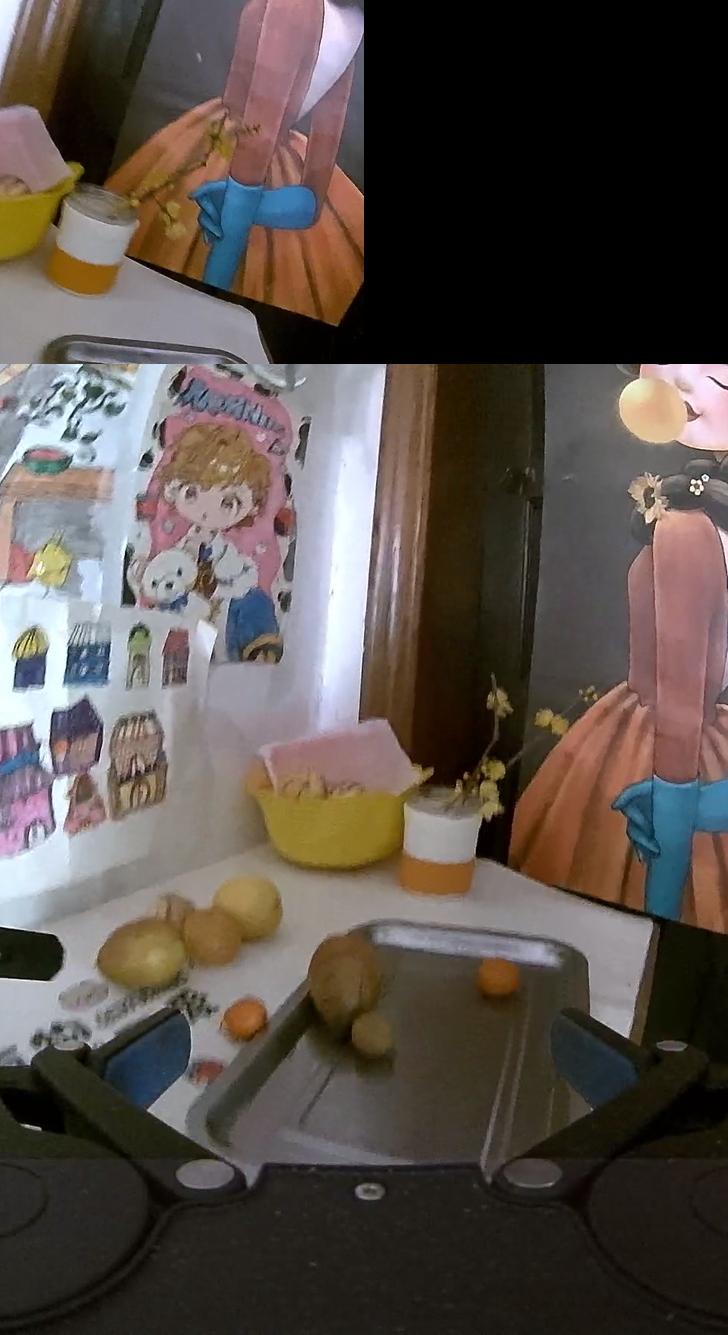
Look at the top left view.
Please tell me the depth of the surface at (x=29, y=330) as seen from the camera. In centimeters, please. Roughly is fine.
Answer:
36 centimeters.
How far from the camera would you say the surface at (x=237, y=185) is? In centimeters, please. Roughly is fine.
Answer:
82 centimeters.
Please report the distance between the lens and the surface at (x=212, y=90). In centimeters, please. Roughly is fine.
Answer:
77 centimeters.
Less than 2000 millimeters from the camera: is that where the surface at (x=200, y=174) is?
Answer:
Yes.
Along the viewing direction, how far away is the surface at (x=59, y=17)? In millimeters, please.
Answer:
518 millimeters.
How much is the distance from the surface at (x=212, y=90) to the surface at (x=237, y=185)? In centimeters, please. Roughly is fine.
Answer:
18 centimeters.
